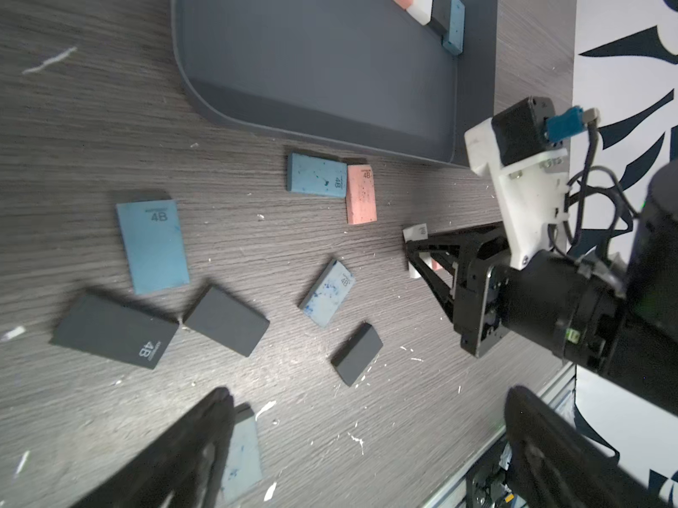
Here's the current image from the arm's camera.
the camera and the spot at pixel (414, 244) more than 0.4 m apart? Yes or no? no
